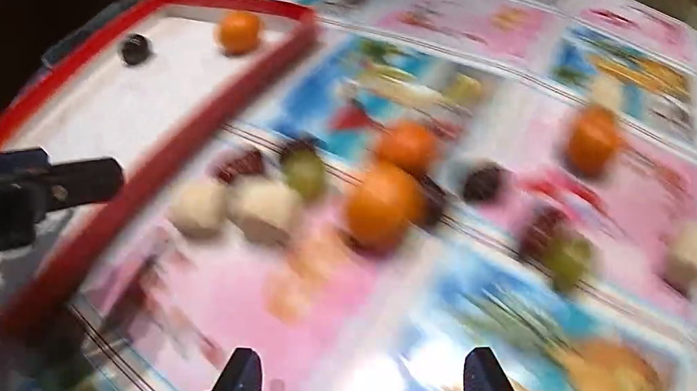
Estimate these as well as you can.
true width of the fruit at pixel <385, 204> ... 28mm
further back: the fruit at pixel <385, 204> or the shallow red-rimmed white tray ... the shallow red-rimmed white tray
